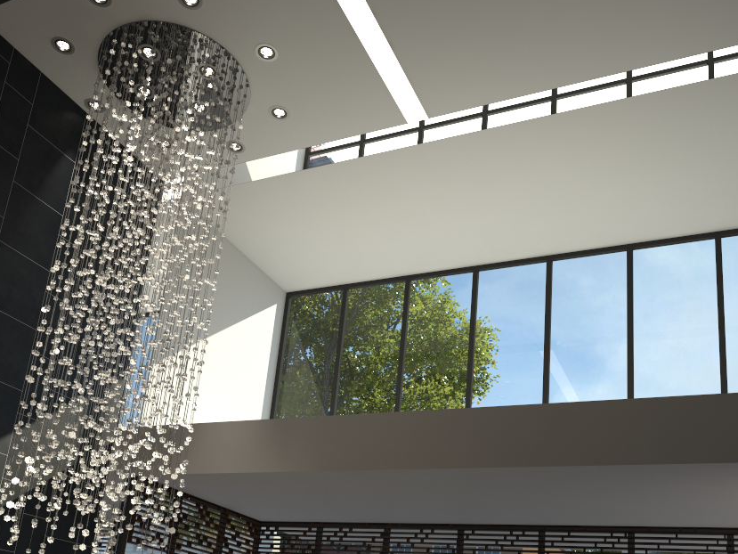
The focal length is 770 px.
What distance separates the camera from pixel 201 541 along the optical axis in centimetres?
787

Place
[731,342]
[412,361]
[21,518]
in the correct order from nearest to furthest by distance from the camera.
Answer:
[21,518] → [731,342] → [412,361]

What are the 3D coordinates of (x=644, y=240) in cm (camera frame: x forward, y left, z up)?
(867, -299, 36)

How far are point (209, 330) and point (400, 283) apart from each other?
2491mm

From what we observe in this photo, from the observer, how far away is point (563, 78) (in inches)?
264

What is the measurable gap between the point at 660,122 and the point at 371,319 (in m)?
4.06

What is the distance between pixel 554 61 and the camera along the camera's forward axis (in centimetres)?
657

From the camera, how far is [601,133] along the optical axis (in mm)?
7240

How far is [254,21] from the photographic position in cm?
647

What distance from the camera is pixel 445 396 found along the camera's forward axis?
8.80 m

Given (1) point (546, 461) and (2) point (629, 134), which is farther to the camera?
(2) point (629, 134)

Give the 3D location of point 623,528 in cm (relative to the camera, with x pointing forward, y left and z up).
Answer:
(728, -251, -244)

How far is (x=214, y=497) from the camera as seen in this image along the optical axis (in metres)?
7.85

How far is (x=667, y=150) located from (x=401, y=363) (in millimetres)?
3631

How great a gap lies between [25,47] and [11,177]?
1126mm

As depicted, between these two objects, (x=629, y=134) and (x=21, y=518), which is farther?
(x=629, y=134)

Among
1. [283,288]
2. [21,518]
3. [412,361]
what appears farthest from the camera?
[283,288]

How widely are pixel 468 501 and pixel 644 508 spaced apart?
60.1 inches

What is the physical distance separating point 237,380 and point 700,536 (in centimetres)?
531

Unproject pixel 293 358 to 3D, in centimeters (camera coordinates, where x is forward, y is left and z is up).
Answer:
(997, 98, -105)

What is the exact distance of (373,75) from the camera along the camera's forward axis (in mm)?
6860

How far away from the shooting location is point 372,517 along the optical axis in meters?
8.03

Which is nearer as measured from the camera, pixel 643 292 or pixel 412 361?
pixel 643 292
